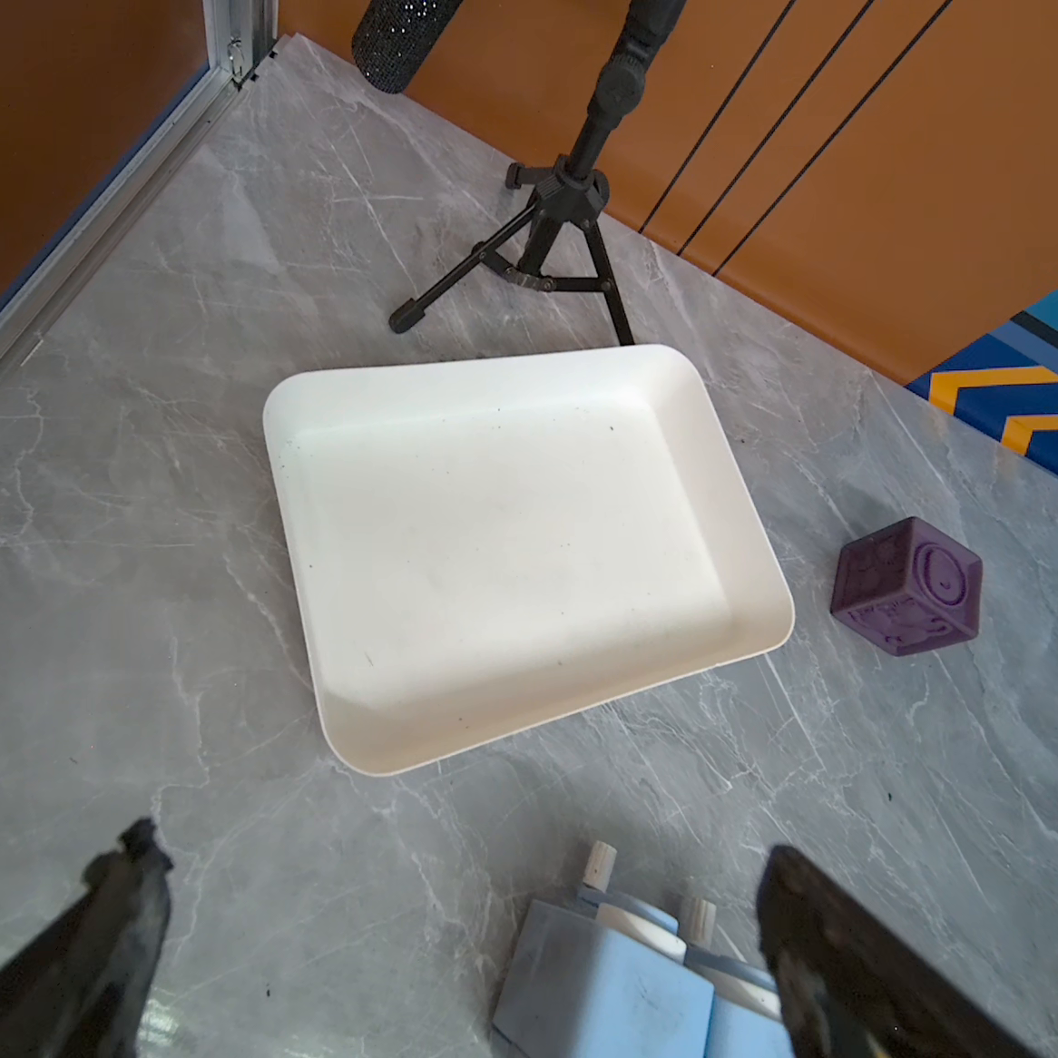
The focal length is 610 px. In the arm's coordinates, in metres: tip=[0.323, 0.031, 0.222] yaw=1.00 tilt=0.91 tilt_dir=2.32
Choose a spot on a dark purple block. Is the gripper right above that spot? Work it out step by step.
Dark purple block: pixel (908, 580)
Going straight down, the gripper lands at: (333, 839)
Error right in the image ≈ 0.327 m
Error up in the image ≈ 0.130 m
Image right, in the arm's axes = (cos(yaw), sin(yaw)) = (cos(1.00), sin(1.00)) = (0.540, 0.841)
Image up, in the arm's axes = (-sin(yaw), cos(yaw)) = (-0.841, 0.540)
Move = error right × image right + error up × image up = 0.327 × (0.540, 0.841) + 0.130 × (-0.841, 0.540) = (0.067, 0.345) m
New position = tip + move = (0.323, 0.031) + (0.067, 0.345) = (0.390, 0.376) m
Distance to move = √(0.067² + 0.345²) = 0.351 m
Lined up (within 0.02 m)? 0.351 ≥ 0.02, so no
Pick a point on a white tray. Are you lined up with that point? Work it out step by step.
White tray: pixel (533, 561)
Going straight down, the gripper lands at: (333, 839)
Error right in the image ≈ 0.103 m
Error up in the image ≈ 0.137 m
Image right, in the arm's axes = (cos(yaw), sin(yaw)) = (cos(1.00), sin(1.00)) = (0.540, 0.841)
Image up, in the arm's axes = (-sin(yaw), cos(yaw)) = (-0.841, 0.540)
Move = error right × image right + error up × image up = 0.103 × (0.540, 0.841) + 0.137 × (-0.841, 0.540) = (-0.060, 0.161) m
New position = tip + move = (0.323, 0.031) + (-0.060, 0.161) = (0.263, 0.192) m
Distance to move = √((-0.060)² + 0.161²) = 0.172 m
Lined up (within 0.02 m)? 0.172 ≥ 0.02, so no
